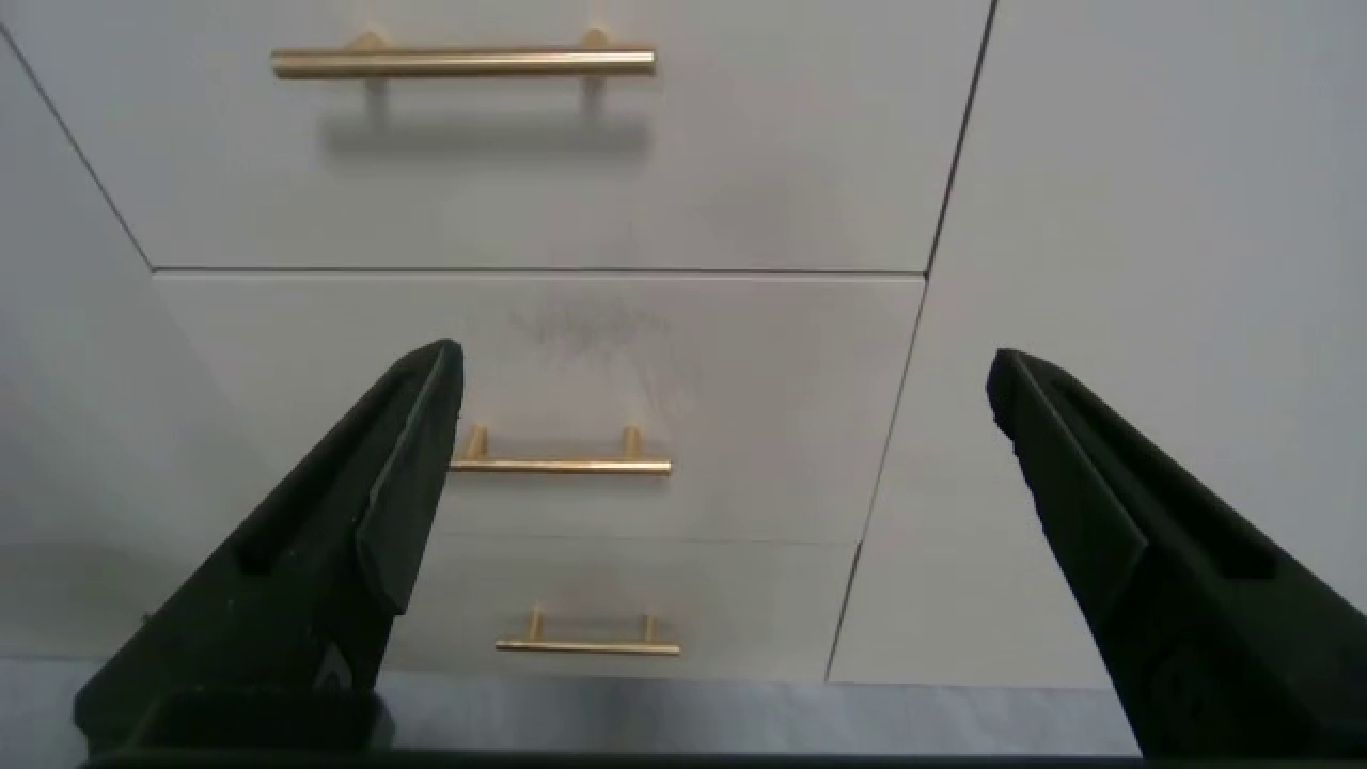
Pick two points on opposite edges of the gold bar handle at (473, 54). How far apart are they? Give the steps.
Real span ≈ 13.4 cm
Edges: (272, 56), (654, 53)
Apparent span = √((654 − 272)² + (56 − 53)²) = 382 px
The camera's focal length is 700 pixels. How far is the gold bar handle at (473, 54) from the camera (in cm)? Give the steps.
Distance = focal length × real span / apparent span = 700 × 13.4 / 382 = 24.6 cm
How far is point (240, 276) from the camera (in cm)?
33.7
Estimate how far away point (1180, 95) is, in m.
0.266
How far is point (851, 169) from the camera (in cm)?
29.3
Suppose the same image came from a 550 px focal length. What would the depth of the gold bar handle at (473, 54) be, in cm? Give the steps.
Distance = focal length × real span / apparent span = 550 × 13.4 / 382 = 19.3 cm
